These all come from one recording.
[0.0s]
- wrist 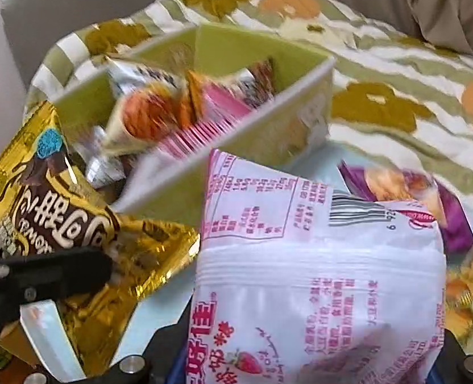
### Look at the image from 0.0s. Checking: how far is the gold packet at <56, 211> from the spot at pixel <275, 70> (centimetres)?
38.2 centimetres.

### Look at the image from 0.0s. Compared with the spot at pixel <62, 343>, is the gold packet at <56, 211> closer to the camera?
Yes.

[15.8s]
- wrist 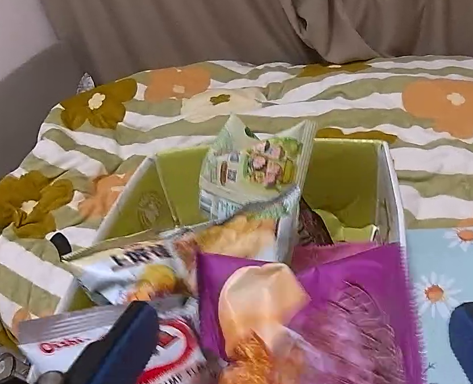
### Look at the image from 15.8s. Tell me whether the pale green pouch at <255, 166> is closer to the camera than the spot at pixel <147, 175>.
Yes.

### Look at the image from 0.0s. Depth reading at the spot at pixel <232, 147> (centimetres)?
31.0 centimetres.

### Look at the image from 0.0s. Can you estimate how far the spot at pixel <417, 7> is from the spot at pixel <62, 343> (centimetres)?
131.6 centimetres.

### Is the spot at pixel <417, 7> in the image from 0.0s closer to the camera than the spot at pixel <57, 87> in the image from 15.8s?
Yes.

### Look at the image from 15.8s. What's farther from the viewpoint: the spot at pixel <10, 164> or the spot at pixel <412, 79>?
The spot at pixel <10, 164>.

